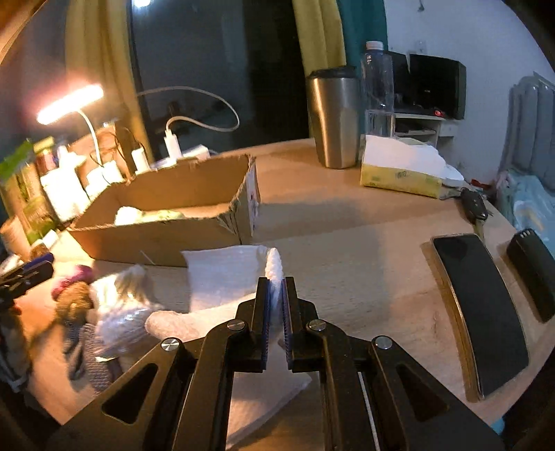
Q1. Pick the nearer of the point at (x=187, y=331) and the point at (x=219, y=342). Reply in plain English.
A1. Between the point at (x=187, y=331) and the point at (x=219, y=342), the one more in the foreground is the point at (x=219, y=342).

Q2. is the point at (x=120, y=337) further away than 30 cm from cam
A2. No

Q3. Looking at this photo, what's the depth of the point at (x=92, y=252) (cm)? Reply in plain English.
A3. Along the camera's viewing axis, the point at (x=92, y=252) is 21.9 cm out.

